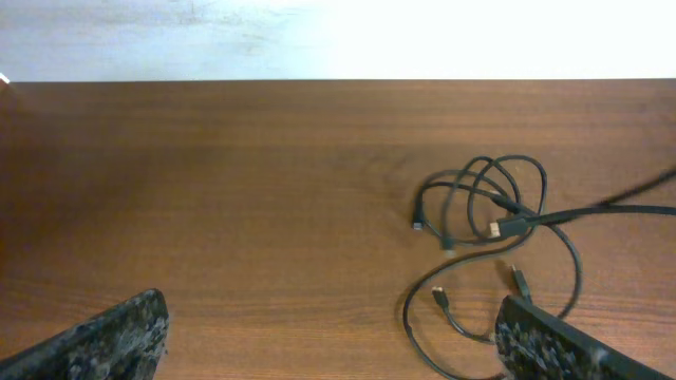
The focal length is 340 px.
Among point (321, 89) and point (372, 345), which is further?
point (321, 89)

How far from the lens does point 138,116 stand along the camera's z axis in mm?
596

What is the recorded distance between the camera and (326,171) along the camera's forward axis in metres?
0.533

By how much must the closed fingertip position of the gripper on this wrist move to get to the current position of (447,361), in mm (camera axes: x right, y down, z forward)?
(129, 168, 306)

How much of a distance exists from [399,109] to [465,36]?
0.152 meters

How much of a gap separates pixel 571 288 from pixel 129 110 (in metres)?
0.744

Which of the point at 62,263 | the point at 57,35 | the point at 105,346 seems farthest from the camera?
the point at 57,35

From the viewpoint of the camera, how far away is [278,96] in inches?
24.10

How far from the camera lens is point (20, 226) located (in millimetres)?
497

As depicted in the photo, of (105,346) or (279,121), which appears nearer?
(105,346)

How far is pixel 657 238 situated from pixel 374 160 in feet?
1.335

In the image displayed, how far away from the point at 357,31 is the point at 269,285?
0.408 metres

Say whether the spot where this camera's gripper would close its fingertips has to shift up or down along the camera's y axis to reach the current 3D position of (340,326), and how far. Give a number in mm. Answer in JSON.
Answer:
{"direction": "down", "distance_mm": 134}

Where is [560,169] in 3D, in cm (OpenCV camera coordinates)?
(34.3, -3.3, 52.7)

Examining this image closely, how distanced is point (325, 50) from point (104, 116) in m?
0.407

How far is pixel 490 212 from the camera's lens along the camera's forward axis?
0.493 m

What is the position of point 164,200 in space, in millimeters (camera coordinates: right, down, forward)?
(-263, 14, 514)

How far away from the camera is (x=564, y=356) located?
70 millimetres

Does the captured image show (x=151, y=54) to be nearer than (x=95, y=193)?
No

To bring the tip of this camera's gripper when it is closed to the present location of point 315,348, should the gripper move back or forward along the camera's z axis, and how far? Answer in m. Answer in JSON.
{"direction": "forward", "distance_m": 0.315}

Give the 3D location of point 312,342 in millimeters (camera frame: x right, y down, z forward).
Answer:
(-32, 184, 414)

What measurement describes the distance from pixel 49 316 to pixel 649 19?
37.25 inches

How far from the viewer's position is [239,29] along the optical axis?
0.545m

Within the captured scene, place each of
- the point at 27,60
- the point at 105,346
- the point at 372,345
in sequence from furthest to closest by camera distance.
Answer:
the point at 27,60
the point at 372,345
the point at 105,346

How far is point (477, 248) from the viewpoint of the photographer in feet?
1.534

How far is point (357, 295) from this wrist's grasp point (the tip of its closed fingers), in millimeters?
360

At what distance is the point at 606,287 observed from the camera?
438 mm
